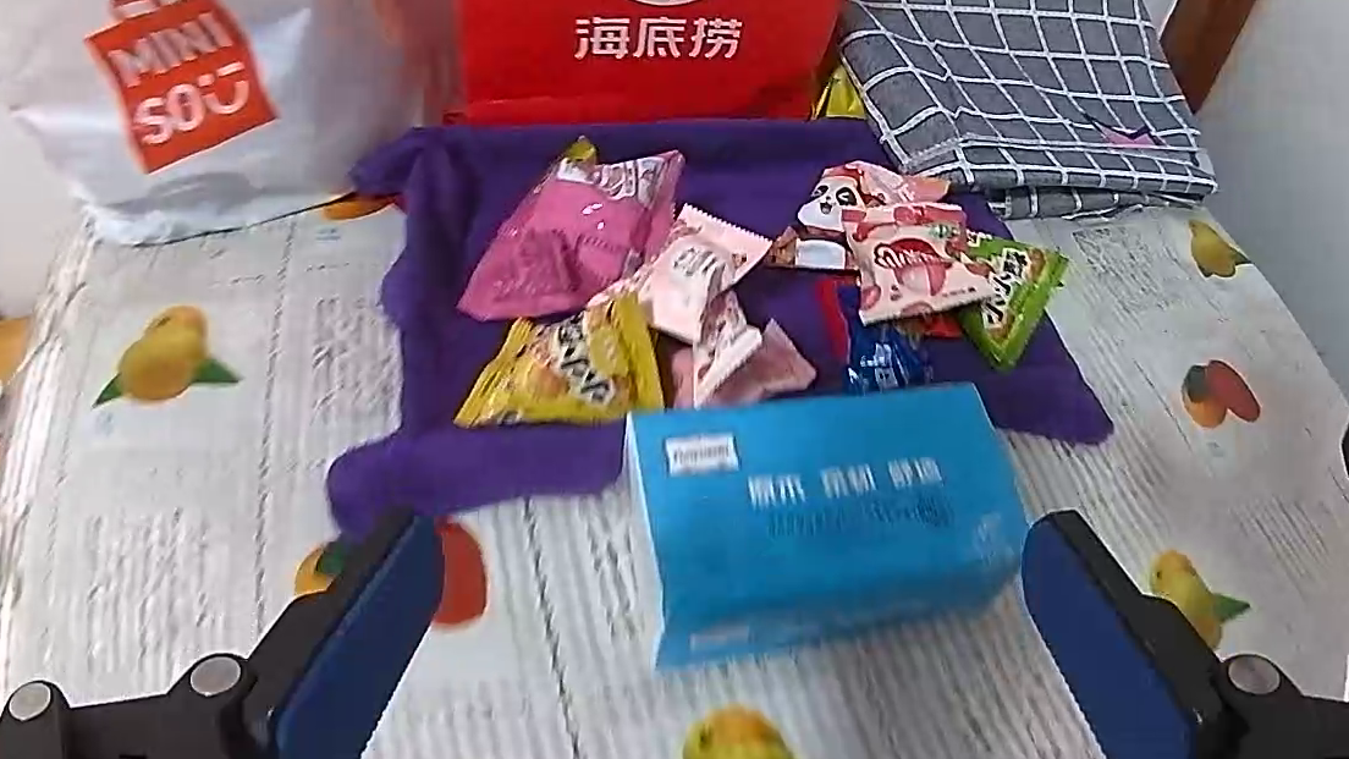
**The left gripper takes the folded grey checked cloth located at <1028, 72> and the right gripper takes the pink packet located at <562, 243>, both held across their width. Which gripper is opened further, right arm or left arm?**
Left arm

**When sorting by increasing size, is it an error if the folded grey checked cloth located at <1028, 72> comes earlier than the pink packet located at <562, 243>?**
Yes

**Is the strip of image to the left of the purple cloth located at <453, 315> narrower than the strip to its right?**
Yes

